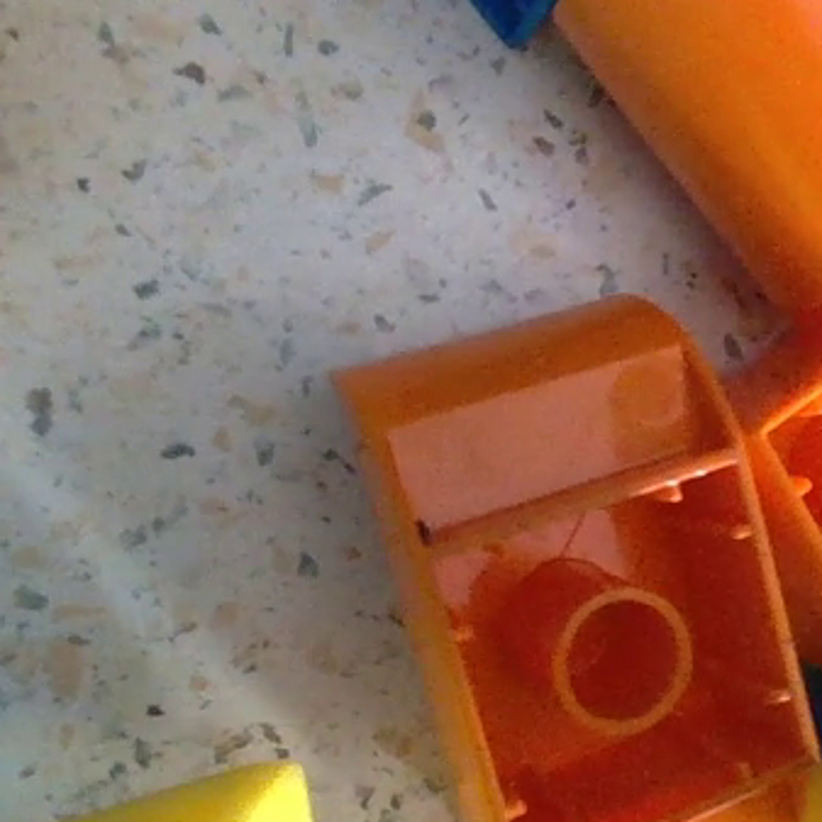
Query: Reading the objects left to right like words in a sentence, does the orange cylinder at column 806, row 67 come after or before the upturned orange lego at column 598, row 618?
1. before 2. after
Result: 2
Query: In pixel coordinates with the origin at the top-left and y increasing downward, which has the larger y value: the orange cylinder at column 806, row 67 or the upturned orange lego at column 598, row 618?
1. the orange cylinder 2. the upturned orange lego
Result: 2
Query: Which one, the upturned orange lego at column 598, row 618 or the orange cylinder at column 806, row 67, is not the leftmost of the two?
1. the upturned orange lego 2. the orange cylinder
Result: 2
